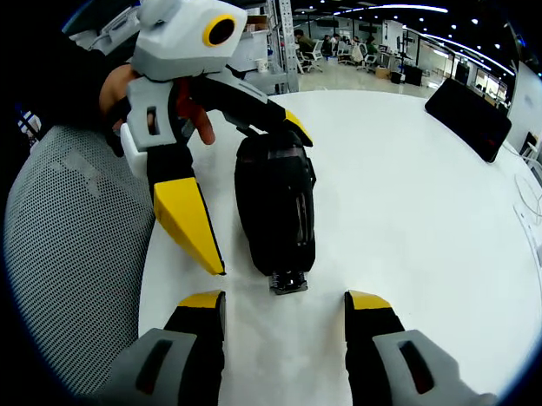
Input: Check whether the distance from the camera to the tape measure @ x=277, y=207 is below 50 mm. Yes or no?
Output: No
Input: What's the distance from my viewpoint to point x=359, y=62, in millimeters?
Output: Its depth is about 3308 mm.
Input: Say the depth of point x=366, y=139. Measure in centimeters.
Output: Depth: 23.5 cm.
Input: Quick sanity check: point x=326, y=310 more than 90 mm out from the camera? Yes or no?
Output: Yes
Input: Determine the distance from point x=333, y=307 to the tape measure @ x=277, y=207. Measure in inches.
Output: Best guess: 3.4 in.
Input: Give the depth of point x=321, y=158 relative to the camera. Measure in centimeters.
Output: It's roughly 21.9 cm from the lens.
